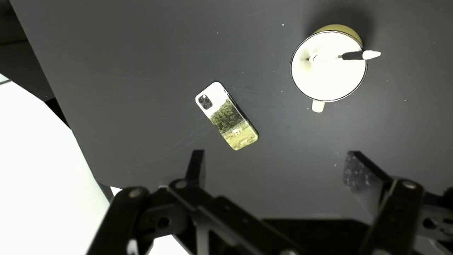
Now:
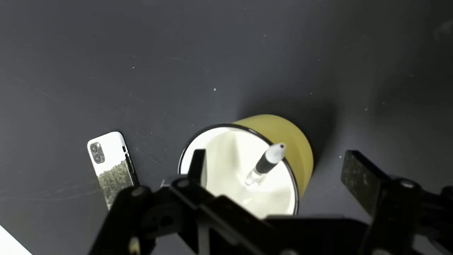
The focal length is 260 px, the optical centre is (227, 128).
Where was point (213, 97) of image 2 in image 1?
[283, 30]
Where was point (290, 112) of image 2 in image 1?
[338, 19]
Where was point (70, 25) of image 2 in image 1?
[157, 21]
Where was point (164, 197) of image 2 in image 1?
on the gripper
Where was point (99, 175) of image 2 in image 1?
[210, 117]
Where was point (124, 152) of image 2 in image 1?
[226, 93]
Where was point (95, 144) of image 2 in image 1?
[201, 97]
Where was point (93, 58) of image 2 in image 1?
[182, 38]
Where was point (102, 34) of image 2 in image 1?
[186, 17]
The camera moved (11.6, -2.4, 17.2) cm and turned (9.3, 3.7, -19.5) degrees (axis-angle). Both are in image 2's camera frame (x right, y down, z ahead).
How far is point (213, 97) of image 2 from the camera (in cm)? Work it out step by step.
Match in image 1: (283, 30)
Lens distortion: small
Corrected for the turn = (283, 30) rotated by (-9.3, -3.7, 19.5) degrees = (285, 96)
Shift in x = 285 - 213 = 72 px
Pixels from centre = 285 - 227 = 58 px
Depth = (focal length * move right - pixels from centre * move ahead) / shift = (260 * 11.6 - 58 * 17.2) / 72 = (3016 - 997.6) / 72 = 2018.4 / 72 = 28.0 cm
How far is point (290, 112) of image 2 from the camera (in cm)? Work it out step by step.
Match in image 1: (338, 19)
Lens distortion: small
Corrected for the turn = (338, 19) rotated by (-9.3, -3.7, 19.5) degrees = (336, 104)
Shift in x = 336 - 290 = 46 px
Pixels from centre = 336 - 227 = 109 px
Depth = (focal length * move right - pixels from centre * move ahead) / shift = (260 * 11.6 - 109 * 17.2) / 46 = (3016 - 1874.8) / 46 = 1141.2 / 46 = 24.8 cm
